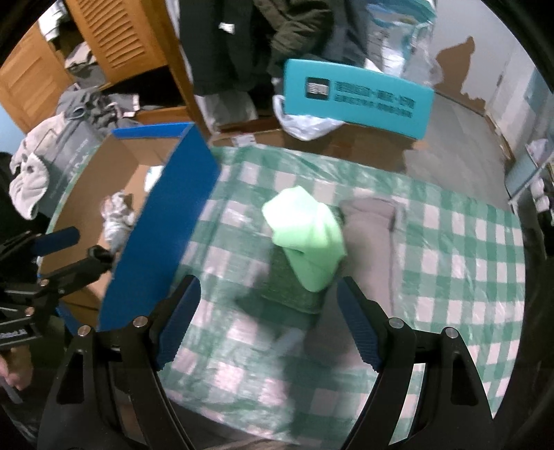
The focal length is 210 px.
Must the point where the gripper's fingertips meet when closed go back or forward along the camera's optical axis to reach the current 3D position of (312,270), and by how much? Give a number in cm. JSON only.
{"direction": "forward", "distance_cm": 11.2}

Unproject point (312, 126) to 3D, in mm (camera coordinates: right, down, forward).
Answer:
(98, -217, 433)

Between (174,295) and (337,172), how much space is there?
274 millimetres

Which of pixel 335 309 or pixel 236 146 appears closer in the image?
pixel 335 309

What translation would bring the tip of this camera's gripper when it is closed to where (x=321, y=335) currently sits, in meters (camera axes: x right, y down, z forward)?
(0.058, 0.087, 0.078)

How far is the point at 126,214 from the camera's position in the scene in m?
0.317

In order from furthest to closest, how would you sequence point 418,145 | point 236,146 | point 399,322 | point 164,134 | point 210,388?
point 236,146, point 418,145, point 164,134, point 210,388, point 399,322

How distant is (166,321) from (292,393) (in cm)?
20.9

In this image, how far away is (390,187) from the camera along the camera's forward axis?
273 millimetres

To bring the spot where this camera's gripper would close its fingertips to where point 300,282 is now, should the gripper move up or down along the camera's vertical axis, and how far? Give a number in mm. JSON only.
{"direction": "down", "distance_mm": 32}

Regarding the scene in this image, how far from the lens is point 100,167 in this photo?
11.66 inches

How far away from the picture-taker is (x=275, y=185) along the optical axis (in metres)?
0.303

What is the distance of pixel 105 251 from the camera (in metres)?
0.275

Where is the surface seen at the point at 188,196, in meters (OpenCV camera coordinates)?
(-0.103, -0.036, 0.264)

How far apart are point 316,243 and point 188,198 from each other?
0.171 meters

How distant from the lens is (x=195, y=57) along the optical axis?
0.410 metres

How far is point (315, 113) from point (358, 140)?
0.445ft

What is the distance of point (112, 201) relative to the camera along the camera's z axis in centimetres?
31.2

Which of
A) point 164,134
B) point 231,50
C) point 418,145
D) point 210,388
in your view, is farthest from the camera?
point 418,145

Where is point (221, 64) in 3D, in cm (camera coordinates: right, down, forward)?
(-12.1, -41.7, 43.6)

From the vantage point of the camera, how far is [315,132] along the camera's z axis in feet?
1.443

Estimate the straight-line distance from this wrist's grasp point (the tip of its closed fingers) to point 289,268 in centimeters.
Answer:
11.9

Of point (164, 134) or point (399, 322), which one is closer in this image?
point (399, 322)

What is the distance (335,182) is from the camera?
293 millimetres

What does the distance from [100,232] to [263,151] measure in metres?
0.348

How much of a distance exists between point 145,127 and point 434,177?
968mm

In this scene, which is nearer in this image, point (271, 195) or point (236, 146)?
point (271, 195)
